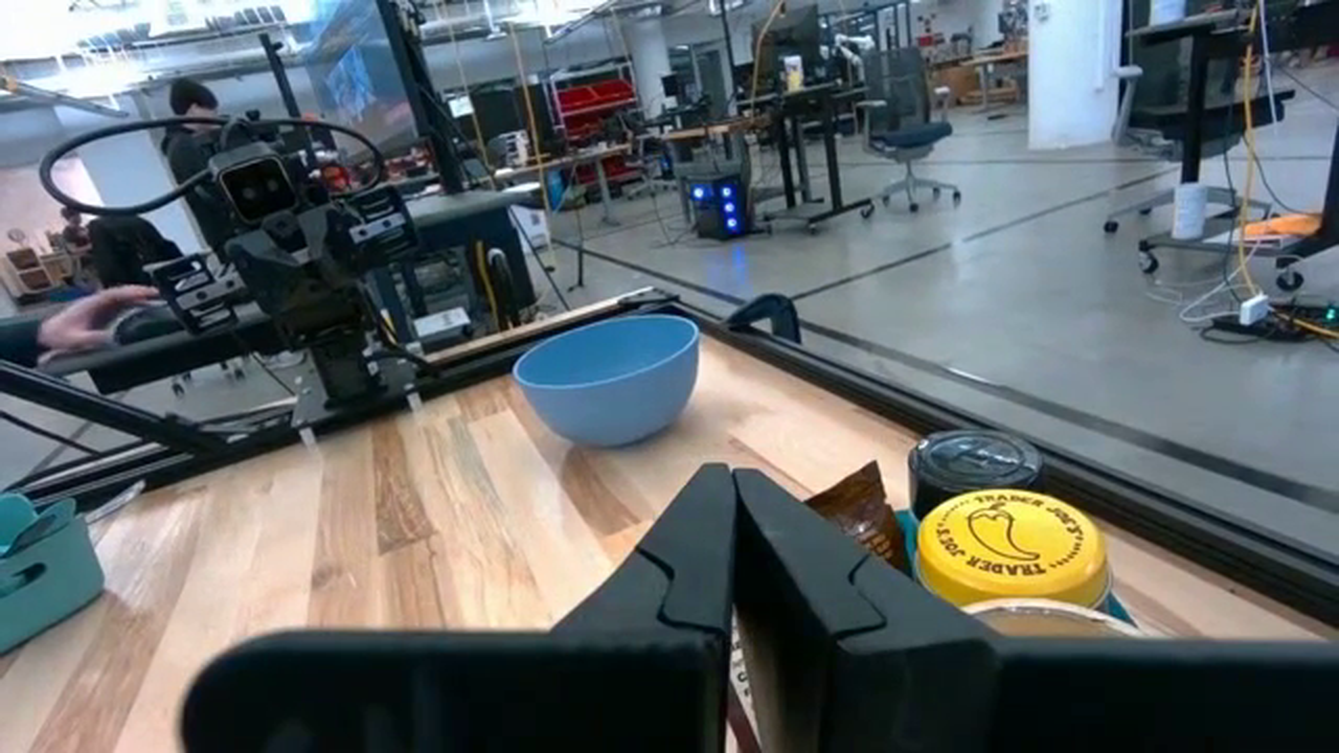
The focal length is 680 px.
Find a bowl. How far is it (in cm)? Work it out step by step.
Location: (630, 383)
Endpoints: (529, 404), (697, 362)
Apparent size = √((697 − 529)² + (404 − 362)²) = 173 px
Physical size ≈ 13.1 cm
Depth = focal length × physical size / apparent size = 680 × 13.1 / 173 = 51.5 cm
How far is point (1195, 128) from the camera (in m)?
3.013
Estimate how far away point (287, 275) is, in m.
0.483
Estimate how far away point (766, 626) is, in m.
0.080
